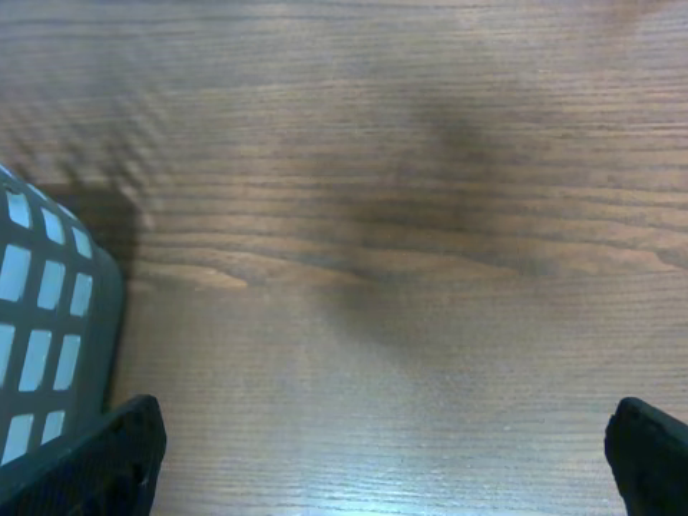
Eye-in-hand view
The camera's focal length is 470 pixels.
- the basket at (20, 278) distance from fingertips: 17.9 cm
